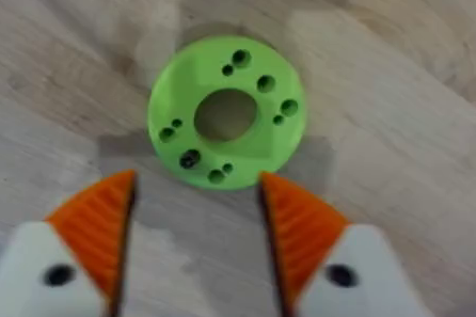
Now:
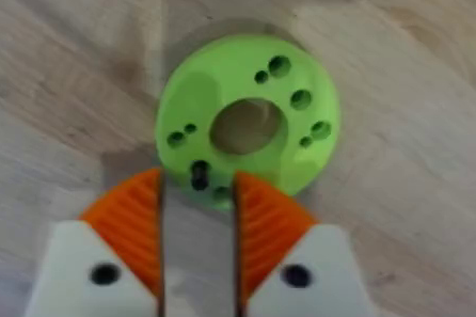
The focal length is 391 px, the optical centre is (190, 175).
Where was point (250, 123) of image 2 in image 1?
[231, 108]
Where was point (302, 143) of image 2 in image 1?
[276, 124]
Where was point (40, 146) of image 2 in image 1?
[49, 133]
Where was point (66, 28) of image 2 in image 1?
[70, 29]
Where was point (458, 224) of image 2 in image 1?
[427, 199]
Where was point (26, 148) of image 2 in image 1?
[37, 135]
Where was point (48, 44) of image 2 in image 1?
[55, 43]
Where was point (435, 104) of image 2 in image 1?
[396, 87]
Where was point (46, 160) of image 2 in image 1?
[54, 145]
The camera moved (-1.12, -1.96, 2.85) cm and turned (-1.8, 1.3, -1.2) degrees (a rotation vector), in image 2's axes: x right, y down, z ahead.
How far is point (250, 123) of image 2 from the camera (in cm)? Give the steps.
In image 1: (231, 108)
Lens distortion: small
Without the rotation = (231, 108) rotated by (1.8, -1.3, 1.2) degrees = (224, 96)
Disparity in y = 96 - 123 = -27 px
Pixels from centre = 96 - 175 = -79 px
Depth = (focal length * move down - pixels from centre * move ahead) / disparity = (391 * (-1.96) - (-79) * 2.85) / (-27) = (-766.36 - (-225.15)) / (-27) = -541.21 / (-27) = 20.0 cm
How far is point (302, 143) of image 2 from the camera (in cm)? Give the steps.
In image 1: (276, 124)
Lens distortion: small
Without the rotation = (276, 124) rotated by (1.8, -1.3, 1.2) degrees = (268, 113)
Disparity in x = 268 - 302 = -34 px
Pixels from centre = 268 - 190 = 78 px
Depth = (focal length * move right - pixels from centre * move ahead) / disparity = (391 * (-1.12) - 78 * 2.85) / (-34) = (-437.92 - 222.3) / (-34) = -660.22 / (-34) = 19.4 cm
